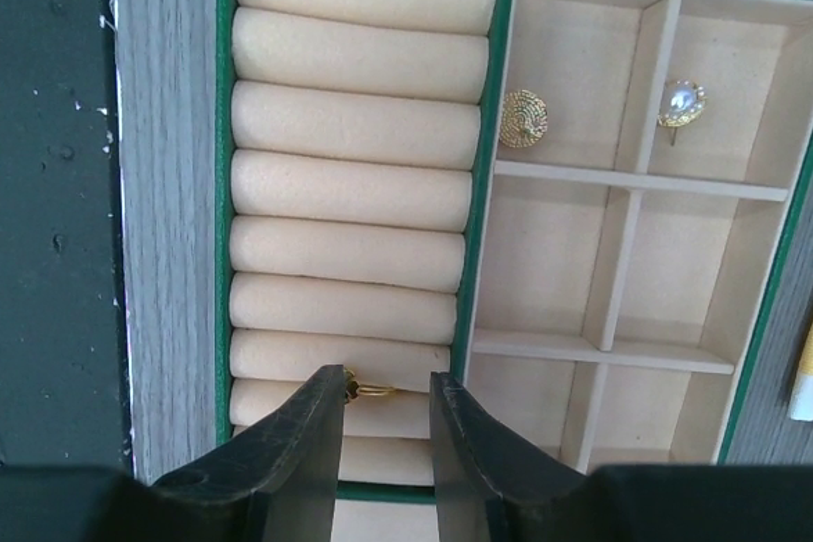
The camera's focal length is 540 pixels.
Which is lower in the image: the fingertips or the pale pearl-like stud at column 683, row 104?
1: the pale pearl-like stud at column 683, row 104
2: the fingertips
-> 2
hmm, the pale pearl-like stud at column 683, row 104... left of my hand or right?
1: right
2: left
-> 1
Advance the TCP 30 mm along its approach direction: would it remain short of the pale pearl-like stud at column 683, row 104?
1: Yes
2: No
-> 1
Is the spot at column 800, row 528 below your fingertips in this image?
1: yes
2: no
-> 1
